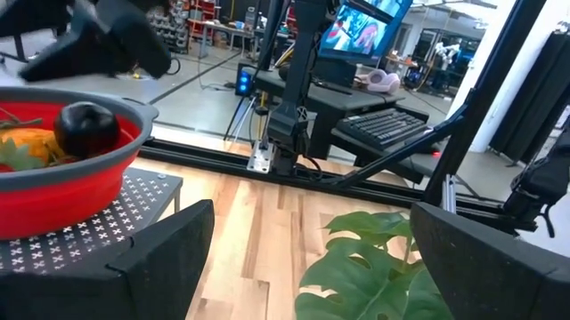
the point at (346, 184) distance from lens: 26.5 in
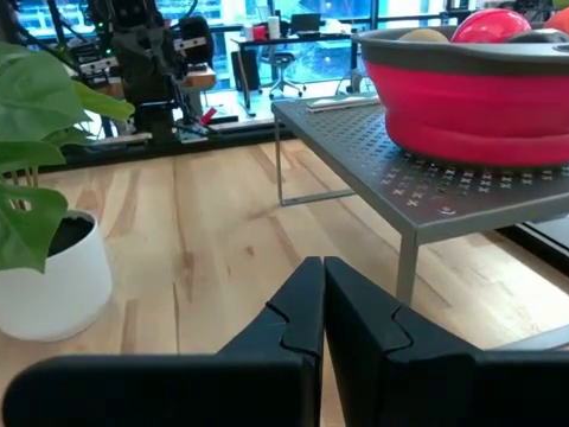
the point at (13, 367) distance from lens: 11.9 in
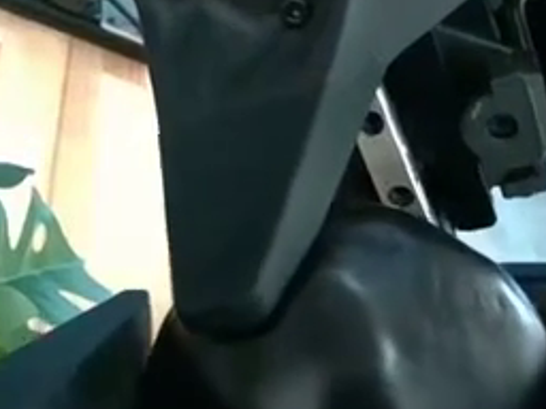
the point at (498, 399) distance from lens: 3.2 in
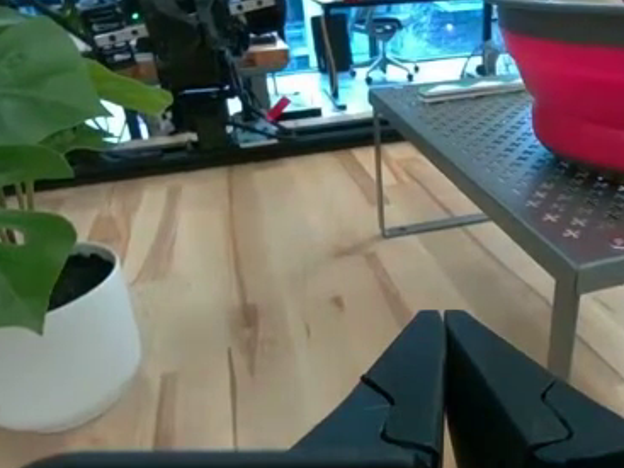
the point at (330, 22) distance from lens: 166.6 in
